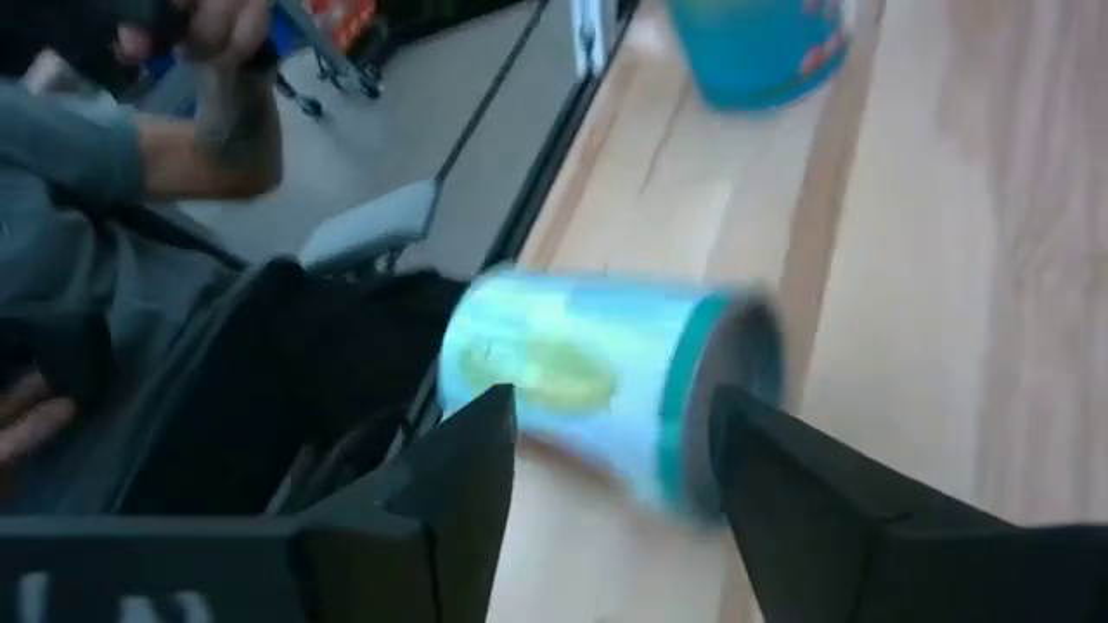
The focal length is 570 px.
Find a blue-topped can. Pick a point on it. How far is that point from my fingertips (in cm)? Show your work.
Where the fingertips would meet: pixel (619, 411), depth ≈ 10.9 cm
Blue-topped can: pixel (764, 45), depth ≈ 21.9 cm
Forward = object depth - fingertip depth = 21.9 - 10.9 = 11.0 cm
Right of the fingertips ≈ 6.7 cm
Down from the fingertips ≈ -12.4 cm
Distance = sqrt(forward^2 + right^2 + down^2) = sqrt(11.0^2 + 6.7^2 + (-12.4)^2) = 17.9 cm
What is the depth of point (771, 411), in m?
0.091
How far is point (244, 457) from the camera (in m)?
0.527
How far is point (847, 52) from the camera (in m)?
0.235
